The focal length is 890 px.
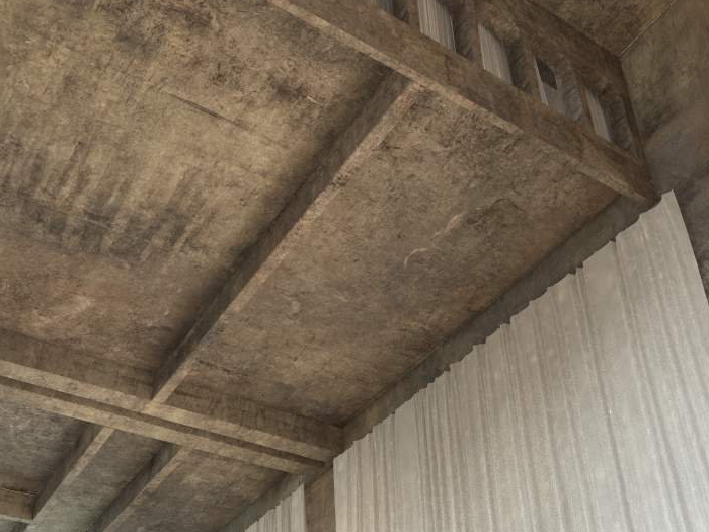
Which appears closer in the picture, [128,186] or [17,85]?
[17,85]

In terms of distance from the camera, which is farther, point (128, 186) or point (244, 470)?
point (244, 470)

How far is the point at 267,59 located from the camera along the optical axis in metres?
10.1

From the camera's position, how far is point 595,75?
484 inches

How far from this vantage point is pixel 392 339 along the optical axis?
46.0 ft

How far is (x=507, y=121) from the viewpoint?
397 inches

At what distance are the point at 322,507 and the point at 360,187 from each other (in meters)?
6.75

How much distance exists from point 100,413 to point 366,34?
8.07 meters

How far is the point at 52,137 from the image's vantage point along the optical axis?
1082cm

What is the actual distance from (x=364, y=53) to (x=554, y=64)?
366cm

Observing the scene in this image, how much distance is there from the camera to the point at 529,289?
12741 mm

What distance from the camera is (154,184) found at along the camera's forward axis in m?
11.4

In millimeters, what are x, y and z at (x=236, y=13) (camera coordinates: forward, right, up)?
(9688, -1193, 2509)

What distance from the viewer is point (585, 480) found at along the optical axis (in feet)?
33.4

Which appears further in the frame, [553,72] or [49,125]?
[553,72]

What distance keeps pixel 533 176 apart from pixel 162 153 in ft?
14.9

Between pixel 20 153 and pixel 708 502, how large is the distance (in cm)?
865

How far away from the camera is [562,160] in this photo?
10.5m

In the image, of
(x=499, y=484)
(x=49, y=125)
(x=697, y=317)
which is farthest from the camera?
(x=499, y=484)

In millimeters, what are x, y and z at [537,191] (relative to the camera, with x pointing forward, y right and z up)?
(11685, 2335, 935)

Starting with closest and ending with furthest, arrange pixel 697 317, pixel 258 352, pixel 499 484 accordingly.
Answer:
pixel 697 317, pixel 499 484, pixel 258 352

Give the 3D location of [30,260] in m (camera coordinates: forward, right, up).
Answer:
(12.40, -4.40, 0.05)

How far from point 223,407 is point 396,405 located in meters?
2.92
